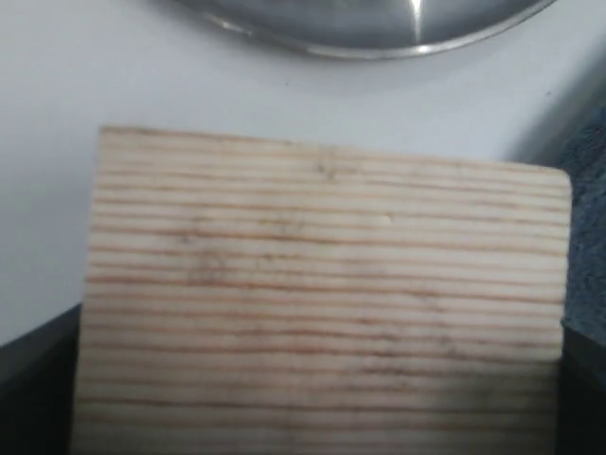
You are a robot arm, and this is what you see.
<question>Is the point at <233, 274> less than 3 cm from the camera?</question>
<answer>No</answer>
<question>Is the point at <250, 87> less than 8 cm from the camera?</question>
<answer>No</answer>
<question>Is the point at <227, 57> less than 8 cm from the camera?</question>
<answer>No</answer>
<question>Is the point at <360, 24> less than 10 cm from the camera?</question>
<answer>No</answer>
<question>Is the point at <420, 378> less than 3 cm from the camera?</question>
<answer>No</answer>
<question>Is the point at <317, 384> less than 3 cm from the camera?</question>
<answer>No</answer>
